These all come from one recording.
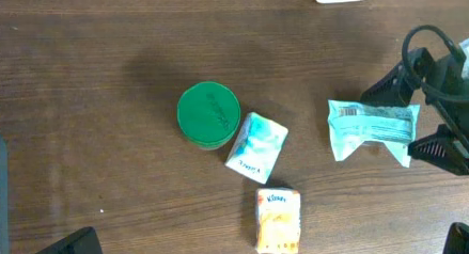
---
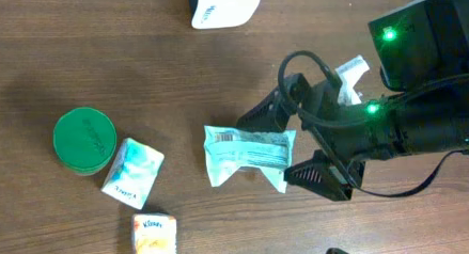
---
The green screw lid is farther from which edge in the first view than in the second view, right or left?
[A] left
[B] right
[A]

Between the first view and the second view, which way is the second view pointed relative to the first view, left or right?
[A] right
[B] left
[A]

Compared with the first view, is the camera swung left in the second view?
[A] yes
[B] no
[B]

